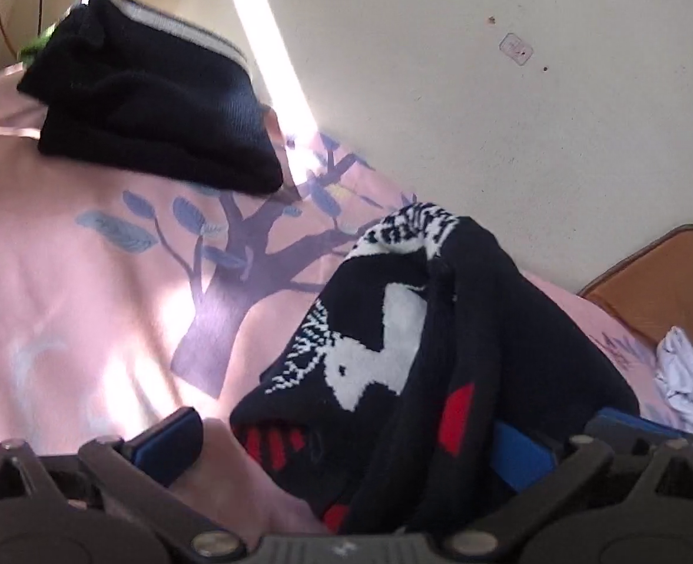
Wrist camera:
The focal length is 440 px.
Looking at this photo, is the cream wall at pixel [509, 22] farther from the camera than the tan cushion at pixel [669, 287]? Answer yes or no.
no
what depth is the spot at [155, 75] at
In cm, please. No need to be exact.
approximately 27 cm
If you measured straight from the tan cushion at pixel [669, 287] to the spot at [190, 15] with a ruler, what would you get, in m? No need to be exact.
approximately 0.72 m
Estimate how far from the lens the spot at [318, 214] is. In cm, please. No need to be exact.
approximately 34 cm
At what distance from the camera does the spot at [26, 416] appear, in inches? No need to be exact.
approximately 4 in
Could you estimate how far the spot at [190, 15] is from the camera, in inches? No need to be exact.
approximately 15 in
